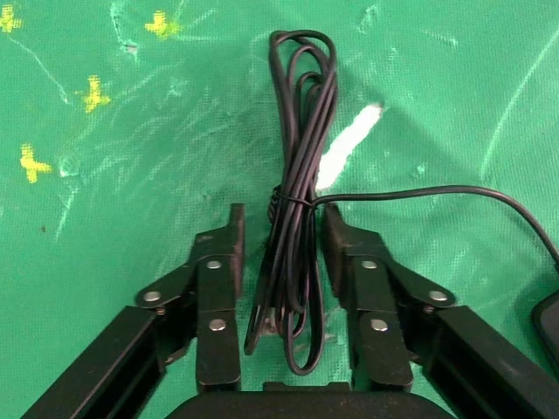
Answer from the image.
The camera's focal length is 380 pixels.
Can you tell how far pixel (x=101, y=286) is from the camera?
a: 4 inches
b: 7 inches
b
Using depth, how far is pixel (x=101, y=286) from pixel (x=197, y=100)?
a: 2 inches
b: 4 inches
b
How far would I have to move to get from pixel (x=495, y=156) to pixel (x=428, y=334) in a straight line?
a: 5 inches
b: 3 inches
a
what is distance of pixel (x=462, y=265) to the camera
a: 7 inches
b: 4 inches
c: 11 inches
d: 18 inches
a
